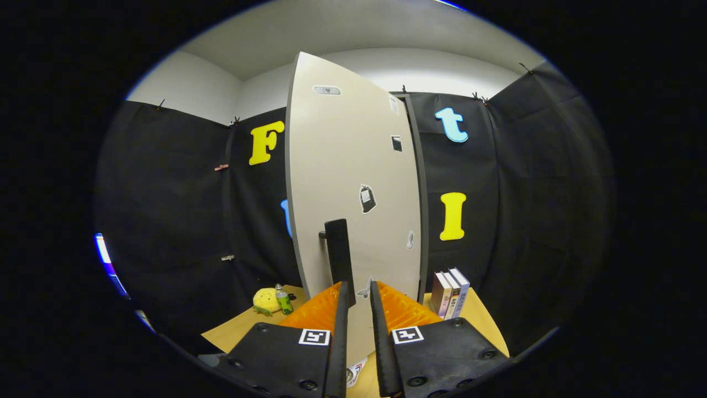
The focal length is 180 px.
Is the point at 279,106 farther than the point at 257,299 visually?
Yes

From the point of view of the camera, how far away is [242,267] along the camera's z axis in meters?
0.949

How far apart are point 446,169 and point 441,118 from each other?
35.3cm

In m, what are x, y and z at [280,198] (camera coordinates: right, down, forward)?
(-0.427, -0.048, 0.948)

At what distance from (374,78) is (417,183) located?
1028 millimetres

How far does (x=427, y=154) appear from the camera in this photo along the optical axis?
0.883 metres

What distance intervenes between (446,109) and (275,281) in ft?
5.213

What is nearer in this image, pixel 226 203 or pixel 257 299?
pixel 257 299

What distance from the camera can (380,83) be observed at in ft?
3.009

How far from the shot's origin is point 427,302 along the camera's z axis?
0.685m

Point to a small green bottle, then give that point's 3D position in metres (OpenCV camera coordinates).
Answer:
[284, 301], at (-0.322, 0.480, 0.645)

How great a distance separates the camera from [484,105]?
0.752 meters

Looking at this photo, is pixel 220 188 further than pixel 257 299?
Yes

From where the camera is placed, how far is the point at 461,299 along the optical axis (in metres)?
0.482

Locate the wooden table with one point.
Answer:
[237,329]

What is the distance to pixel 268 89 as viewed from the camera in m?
1.031

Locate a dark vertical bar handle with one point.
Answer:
(339, 257)

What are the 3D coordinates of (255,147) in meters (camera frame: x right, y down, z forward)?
(-0.650, -0.431, 0.968)

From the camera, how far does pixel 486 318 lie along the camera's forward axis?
443 mm

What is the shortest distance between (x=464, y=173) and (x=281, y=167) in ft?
3.348
